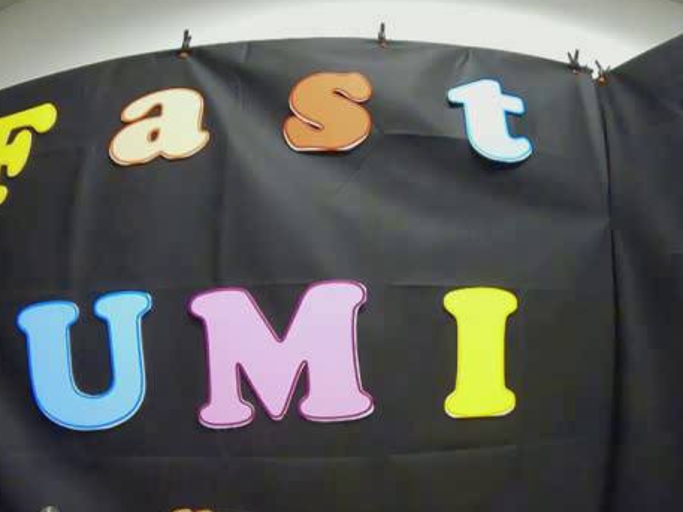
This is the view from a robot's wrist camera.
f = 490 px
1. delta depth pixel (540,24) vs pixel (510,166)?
26.9 centimeters
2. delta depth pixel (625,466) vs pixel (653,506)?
12.4 centimeters
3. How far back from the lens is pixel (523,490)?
88.8 centimeters
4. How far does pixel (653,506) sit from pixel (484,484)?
40.9 centimeters
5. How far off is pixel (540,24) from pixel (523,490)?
166.0 centimeters
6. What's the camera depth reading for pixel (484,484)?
88.6 centimeters
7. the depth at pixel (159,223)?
97.7 centimeters
